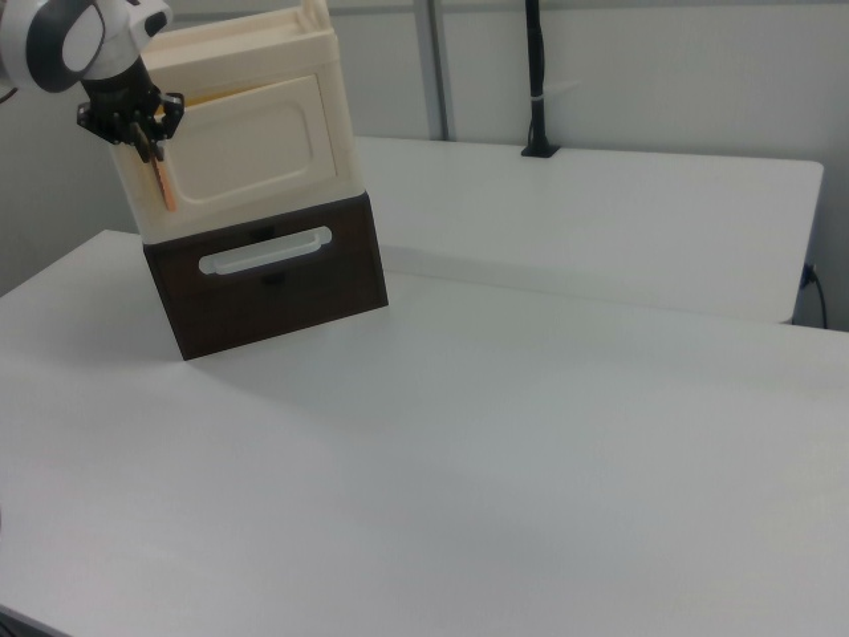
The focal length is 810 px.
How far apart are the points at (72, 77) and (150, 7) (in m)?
0.169
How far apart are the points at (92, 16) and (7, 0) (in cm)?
7.5
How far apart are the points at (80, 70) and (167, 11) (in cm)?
17.4
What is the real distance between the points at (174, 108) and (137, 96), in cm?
5.6
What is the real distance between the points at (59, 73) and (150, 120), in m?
0.236
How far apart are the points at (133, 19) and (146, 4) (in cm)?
3.4
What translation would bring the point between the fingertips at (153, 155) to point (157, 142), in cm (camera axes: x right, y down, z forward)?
1.5, -1.1, -3.0
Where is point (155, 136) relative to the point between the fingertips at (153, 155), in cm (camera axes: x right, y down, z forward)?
2.0, -1.6, -4.8
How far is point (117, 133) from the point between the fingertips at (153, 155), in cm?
6.2
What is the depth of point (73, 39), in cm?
77.3
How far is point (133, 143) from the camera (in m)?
1.040
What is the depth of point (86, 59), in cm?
79.9
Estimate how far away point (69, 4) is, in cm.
76.7
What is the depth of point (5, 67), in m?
0.762
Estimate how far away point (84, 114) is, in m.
0.993
